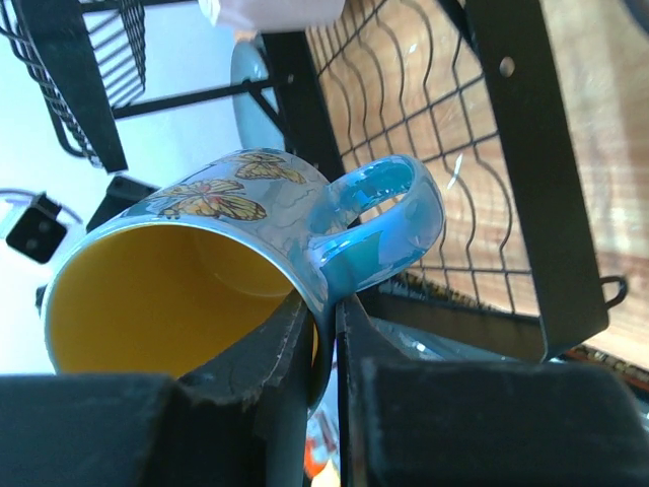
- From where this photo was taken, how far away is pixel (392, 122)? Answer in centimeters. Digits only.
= 40.7
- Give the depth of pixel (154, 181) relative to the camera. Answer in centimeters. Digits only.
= 82.5
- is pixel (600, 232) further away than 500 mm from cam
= No
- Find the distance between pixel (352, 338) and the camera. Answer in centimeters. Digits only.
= 9.4
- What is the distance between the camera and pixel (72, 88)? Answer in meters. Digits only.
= 0.331
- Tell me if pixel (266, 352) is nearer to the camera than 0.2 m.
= Yes
